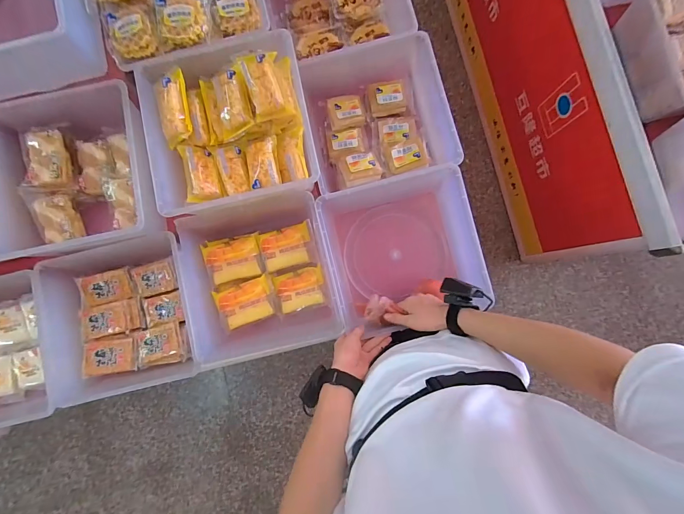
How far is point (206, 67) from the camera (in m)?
0.606
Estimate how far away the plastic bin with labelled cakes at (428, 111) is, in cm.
75.1
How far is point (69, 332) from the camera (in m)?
0.676
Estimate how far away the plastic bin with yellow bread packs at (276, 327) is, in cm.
74.3
